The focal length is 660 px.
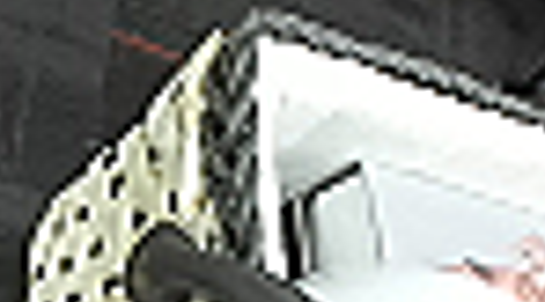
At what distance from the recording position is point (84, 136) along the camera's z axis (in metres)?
0.860

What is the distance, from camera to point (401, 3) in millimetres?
1329

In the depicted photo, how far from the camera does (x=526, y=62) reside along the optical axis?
1.534 m

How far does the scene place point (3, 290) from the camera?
0.740m

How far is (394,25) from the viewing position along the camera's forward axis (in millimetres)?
1299

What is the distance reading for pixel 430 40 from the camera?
4.432 feet

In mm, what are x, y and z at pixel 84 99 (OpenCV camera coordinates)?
(-249, -67, 877)

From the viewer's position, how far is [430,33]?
1357 millimetres

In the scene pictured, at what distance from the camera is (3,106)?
0.809 meters

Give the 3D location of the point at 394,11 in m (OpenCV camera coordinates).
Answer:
(0.228, -0.261, 1.311)

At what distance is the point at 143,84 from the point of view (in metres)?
0.940

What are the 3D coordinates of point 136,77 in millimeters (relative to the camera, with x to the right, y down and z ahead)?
(-191, -101, 935)
